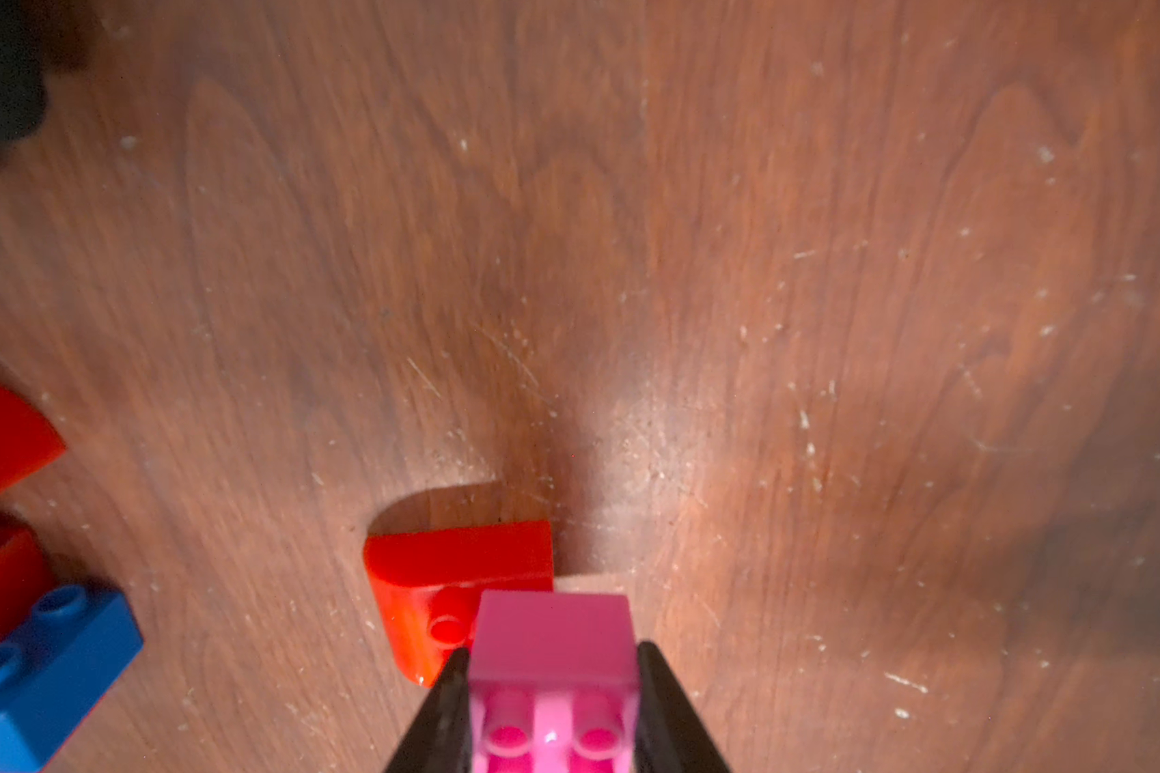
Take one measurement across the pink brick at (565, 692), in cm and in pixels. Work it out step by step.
Actual size ≈ 2.8 cm
Opposite edges: (470, 692), (638, 692)
Size in the image = 638 − 470 = 168 px
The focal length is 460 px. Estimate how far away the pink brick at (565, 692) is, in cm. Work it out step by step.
Depth = focal length × actual size / size in the image = 460 × 2.8 / 168 = 7.7 cm
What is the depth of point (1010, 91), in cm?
8.8
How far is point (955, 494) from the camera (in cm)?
12.4
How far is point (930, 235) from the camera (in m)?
0.097
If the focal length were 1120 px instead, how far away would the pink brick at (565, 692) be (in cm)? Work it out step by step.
Depth = focal length × actual size / size in the image = 1120 × 2.8 / 168 = 18.7 cm
